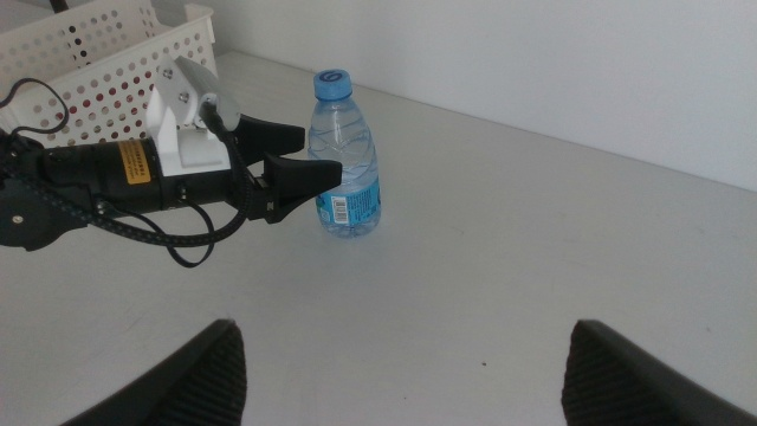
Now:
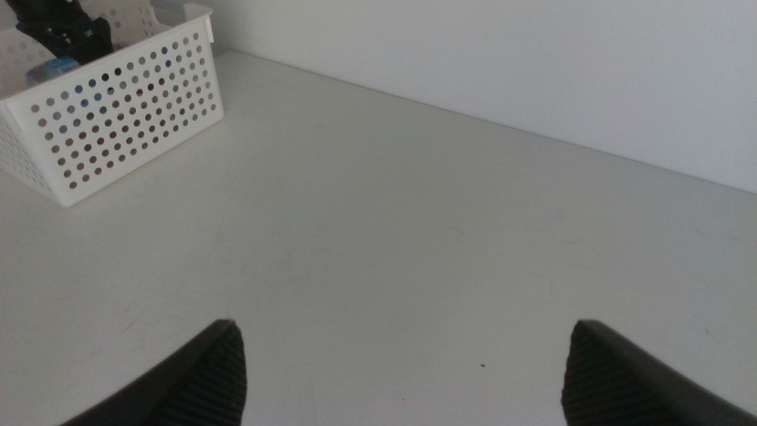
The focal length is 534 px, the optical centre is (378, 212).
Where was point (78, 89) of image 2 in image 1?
[80, 89]
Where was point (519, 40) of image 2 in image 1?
[520, 40]
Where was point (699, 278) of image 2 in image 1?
[700, 277]
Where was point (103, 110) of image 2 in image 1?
[105, 111]
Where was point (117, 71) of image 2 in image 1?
[119, 72]
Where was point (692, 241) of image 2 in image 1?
[692, 241]
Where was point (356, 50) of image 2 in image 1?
[357, 50]
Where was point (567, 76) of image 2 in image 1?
[567, 76]
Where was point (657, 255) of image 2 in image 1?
[657, 254]
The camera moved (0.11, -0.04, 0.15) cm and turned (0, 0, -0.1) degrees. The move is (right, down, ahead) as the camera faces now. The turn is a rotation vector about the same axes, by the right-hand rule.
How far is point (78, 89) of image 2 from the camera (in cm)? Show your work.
Same point in image 1: (80, 89)
Lens distortion: small
Without the rotation = (80, 89) rotated by (0, 0, 0.1) degrees = (80, 88)
Parallax in x = 80 − 78 = 2 px, too small to triangulate
Estimated depth ≈ 55.5 cm
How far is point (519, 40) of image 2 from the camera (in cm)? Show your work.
Same point in image 1: (520, 40)
Lens distortion: small
Without the rotation = (520, 40) rotated by (0, 0, 0.1) degrees = (520, 40)
Parallax in x = 520 − 519 = 1 px, too small to triangulate
Estimated depth ≈ 62.1 cm
